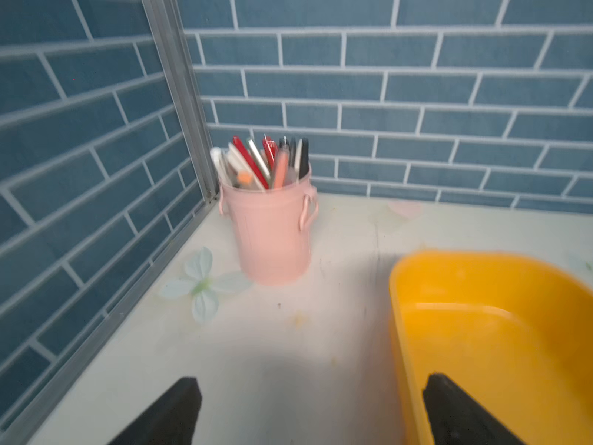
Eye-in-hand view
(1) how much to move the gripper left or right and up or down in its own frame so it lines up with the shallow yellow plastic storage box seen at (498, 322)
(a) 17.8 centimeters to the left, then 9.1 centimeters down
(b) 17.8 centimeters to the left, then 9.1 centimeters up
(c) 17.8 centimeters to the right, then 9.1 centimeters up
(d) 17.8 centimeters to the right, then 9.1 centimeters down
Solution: (d) 17.8 centimeters to the right, then 9.1 centimeters down
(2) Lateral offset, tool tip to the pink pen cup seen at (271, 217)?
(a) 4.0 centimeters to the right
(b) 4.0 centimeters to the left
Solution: (b) 4.0 centimeters to the left
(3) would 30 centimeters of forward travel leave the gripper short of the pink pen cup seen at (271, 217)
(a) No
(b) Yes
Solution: (a) No
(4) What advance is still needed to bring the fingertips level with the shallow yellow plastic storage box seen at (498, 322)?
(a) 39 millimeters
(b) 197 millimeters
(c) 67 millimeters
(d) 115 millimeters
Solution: (d) 115 millimeters
